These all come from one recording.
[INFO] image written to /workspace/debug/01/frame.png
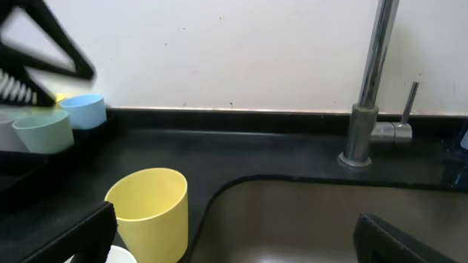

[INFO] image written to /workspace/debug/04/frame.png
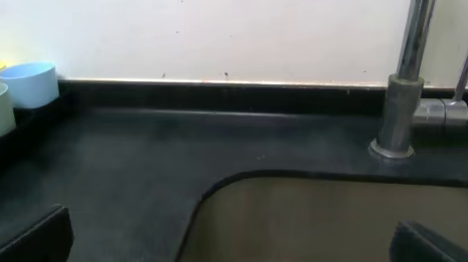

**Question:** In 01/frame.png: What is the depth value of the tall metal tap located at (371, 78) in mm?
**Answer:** Roughly 343 mm from the viewpoint.

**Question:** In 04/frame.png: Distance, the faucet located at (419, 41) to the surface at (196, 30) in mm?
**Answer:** That's roughly 286 mm.

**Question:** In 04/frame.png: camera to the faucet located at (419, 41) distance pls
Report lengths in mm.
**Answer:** The camera is 337 mm from the faucet located at (419, 41).

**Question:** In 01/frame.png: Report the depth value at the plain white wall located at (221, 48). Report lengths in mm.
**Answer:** 460 mm.

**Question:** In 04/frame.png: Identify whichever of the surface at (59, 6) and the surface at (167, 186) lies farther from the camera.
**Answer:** Farther: the surface at (59, 6)

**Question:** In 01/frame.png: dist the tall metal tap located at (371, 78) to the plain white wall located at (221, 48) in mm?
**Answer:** ~258 mm

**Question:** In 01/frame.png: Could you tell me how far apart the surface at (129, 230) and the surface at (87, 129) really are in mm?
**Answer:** The distance is about 327 mm.

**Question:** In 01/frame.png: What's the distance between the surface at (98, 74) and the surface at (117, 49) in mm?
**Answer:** Close to 75 mm.

